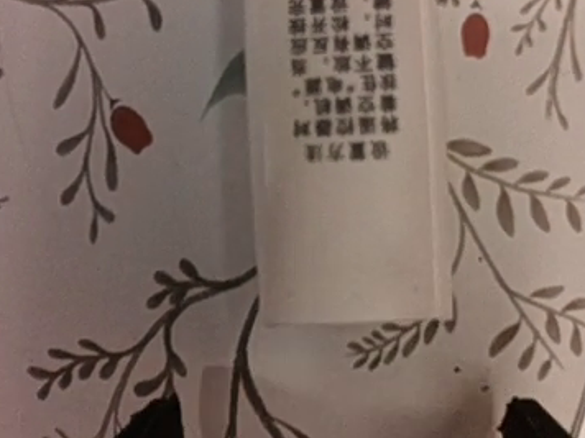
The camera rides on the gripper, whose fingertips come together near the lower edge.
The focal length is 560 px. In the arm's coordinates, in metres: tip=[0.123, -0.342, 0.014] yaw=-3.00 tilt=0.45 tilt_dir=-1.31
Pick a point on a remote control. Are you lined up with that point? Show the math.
Remote control: at (344, 36)
Spot straight below the gripper: (347, 402)
Error right in the image ≈ 0.000 m
Error up in the image ≈ 0.067 m
Image right, in the arm's axes = (cos(yaw), sin(yaw)) = (cos(-3.00), sin(-3.00)) = (-0.990, -0.141)
Image up, in the arm's axes = (-sin(yaw), cos(yaw)) = (0.141, -0.990)
Move = error right * image right + error up * image up = 0.000 * (-0.990, -0.141) + 0.067 * (0.141, -0.990) = (0.009, -0.066) m
Target = tip + move = (0.123, -0.342) + (0.009, -0.066) = (0.132, -0.408) m
Distance to move = sqrt(0.009^2 + (-0.066)^2) = 0.067 m
Lined up (within 0.02 m)? 0.067 >= 0.02, so no
